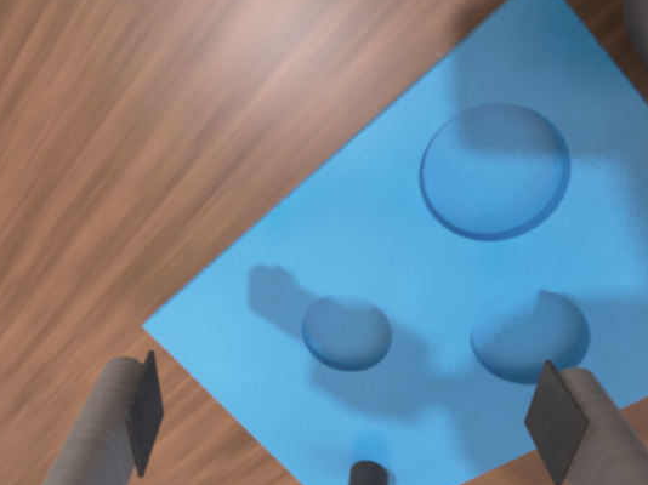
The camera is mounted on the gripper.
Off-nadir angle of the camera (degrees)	24°
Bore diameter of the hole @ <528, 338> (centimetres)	3 cm
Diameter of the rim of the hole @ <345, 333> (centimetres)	3 cm
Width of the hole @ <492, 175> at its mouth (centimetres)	4 cm
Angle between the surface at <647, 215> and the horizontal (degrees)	0°
